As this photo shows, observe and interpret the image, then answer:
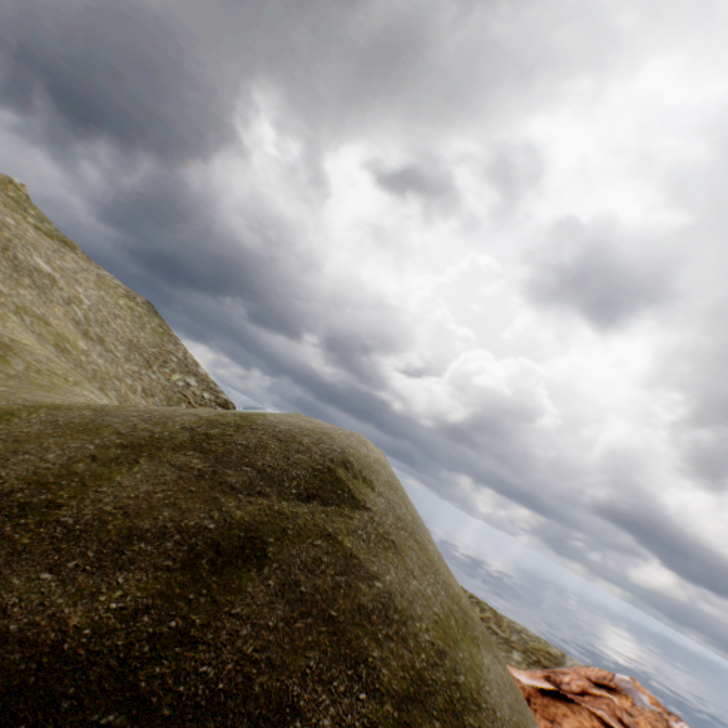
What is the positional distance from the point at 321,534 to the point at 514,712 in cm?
431

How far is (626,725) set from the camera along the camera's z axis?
16.7 m

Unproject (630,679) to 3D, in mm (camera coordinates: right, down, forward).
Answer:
(12566, 15096, 23063)

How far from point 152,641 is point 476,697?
4.72 m

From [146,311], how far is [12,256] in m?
16.4

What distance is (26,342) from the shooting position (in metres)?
18.0

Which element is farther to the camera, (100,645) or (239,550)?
(239,550)

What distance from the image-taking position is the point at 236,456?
862cm

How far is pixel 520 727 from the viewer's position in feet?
24.7

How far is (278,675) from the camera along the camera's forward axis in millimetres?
5252

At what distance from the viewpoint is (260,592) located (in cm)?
611

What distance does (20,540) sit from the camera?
5782 millimetres

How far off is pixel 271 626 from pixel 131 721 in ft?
5.95

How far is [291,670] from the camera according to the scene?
5.36 meters

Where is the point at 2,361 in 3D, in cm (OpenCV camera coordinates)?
(-1116, -4, 1368)

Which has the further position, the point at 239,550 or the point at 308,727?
the point at 239,550

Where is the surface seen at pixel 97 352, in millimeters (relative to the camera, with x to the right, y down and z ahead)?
(-16507, -623, 27994)

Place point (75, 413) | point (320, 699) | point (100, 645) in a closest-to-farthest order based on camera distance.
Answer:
point (100, 645)
point (320, 699)
point (75, 413)

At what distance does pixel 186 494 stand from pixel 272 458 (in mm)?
1864

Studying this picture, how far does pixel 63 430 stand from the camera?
849 centimetres

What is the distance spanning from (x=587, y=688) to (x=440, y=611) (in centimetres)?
1468

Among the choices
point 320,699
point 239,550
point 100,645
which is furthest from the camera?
point 239,550

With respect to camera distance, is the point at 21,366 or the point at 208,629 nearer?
the point at 208,629
